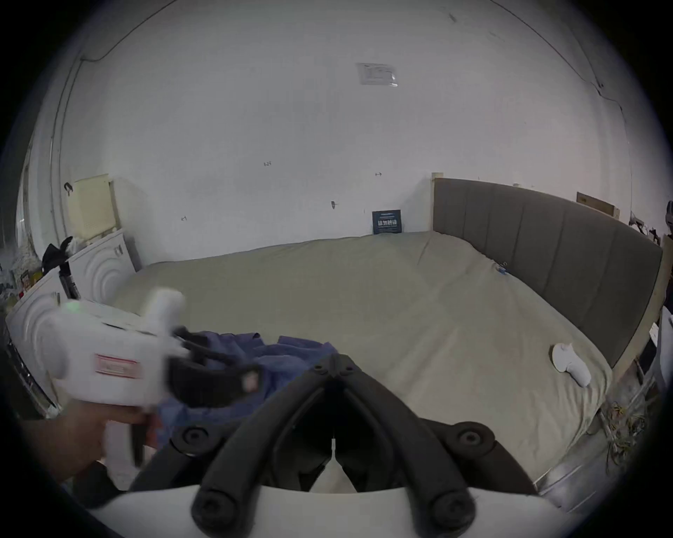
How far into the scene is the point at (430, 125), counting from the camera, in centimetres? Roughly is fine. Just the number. 90
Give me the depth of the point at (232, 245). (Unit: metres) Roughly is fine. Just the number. 1.13
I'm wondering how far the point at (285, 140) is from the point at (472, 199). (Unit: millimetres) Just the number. 970
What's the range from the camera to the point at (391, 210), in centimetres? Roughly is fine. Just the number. 112
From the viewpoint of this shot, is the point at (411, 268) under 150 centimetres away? Yes.
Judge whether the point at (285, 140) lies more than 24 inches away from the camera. Yes.
